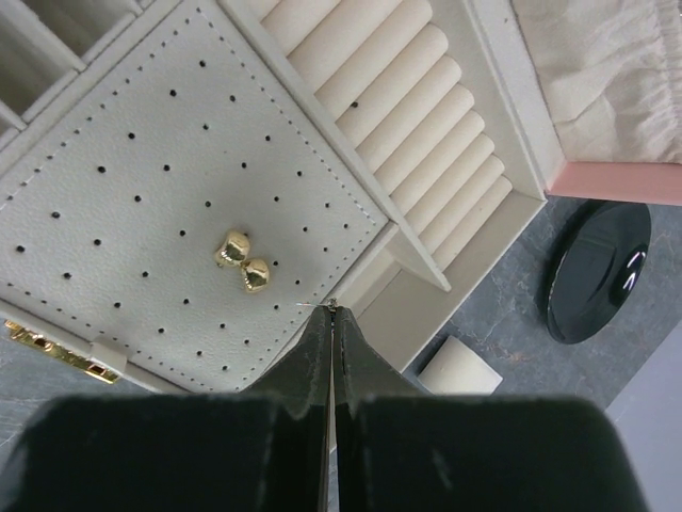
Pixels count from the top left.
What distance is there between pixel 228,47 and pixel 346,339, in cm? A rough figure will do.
9 cm.
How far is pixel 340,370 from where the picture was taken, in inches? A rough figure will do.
4 in.
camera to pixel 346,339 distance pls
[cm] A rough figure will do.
11 cm.
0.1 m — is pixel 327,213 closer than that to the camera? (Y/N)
N.
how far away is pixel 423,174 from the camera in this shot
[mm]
177 mm.
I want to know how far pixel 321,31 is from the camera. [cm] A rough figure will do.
13 cm.
